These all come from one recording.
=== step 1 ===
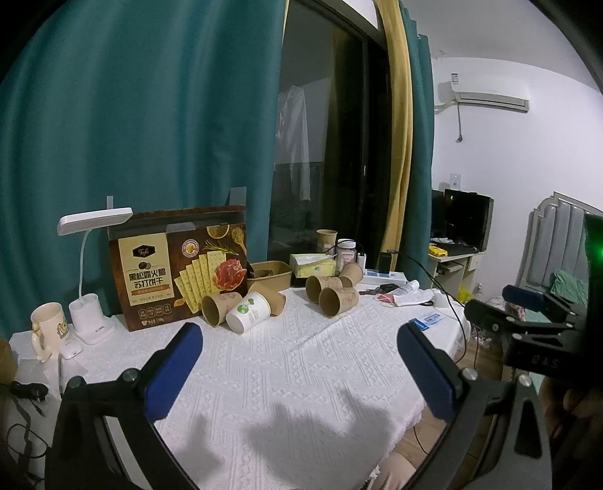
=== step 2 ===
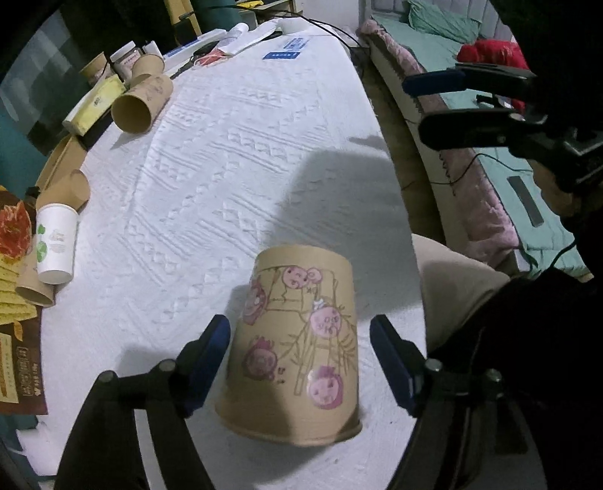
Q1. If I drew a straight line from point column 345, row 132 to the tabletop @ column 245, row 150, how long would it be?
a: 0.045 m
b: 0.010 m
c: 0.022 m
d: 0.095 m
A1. d

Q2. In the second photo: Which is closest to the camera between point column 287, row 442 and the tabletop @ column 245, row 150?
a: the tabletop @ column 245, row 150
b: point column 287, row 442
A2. b

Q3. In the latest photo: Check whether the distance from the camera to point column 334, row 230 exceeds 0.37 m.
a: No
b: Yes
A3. a

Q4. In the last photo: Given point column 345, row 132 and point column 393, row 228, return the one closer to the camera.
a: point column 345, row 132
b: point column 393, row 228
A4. b

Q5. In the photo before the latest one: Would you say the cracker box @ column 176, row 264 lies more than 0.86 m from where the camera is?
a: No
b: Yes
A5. a

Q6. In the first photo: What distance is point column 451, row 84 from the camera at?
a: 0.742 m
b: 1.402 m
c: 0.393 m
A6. b

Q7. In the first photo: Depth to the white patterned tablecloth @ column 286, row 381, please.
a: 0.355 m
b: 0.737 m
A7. a

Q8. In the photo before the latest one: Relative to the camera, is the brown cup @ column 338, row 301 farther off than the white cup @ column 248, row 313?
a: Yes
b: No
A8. a

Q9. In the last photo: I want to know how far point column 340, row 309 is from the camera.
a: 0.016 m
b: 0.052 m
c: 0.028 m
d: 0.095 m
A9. d

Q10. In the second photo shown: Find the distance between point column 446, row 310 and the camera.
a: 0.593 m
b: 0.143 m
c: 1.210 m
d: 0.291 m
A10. d

